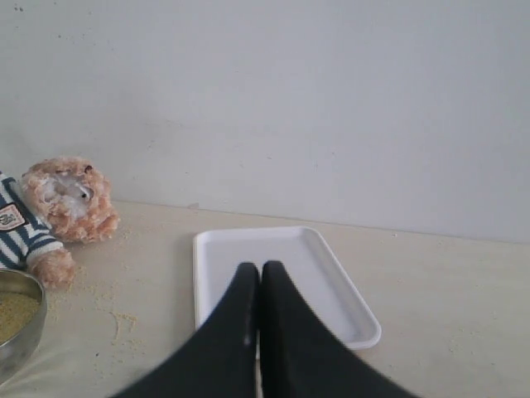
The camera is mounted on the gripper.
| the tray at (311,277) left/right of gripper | Right |
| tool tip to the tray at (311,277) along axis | 36.5 centimetres |
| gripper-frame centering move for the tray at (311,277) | Right by 7.0 centimetres / down by 23.8 centimetres |
